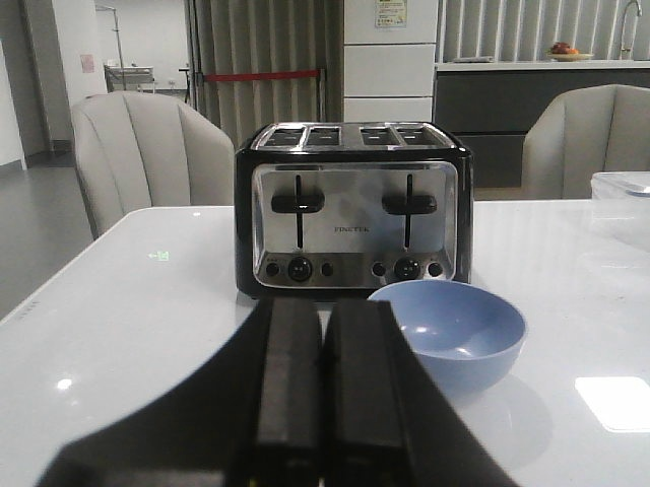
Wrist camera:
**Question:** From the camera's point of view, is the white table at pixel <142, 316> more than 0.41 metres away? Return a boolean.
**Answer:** True

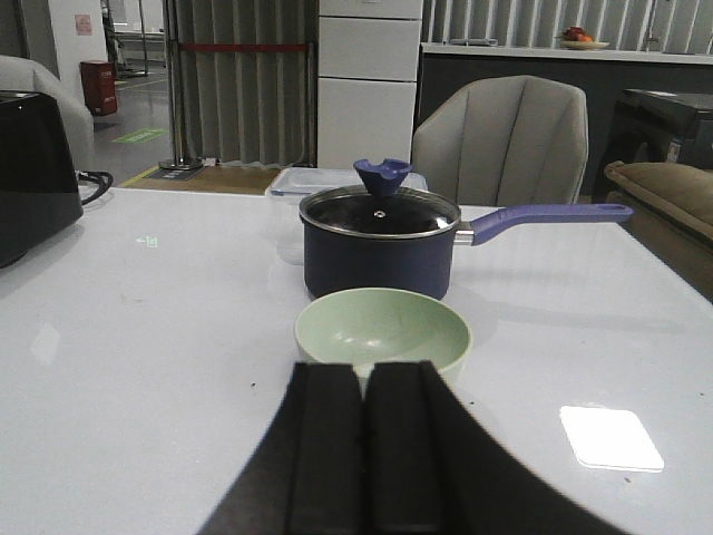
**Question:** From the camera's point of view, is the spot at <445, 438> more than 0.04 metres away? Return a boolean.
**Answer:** True

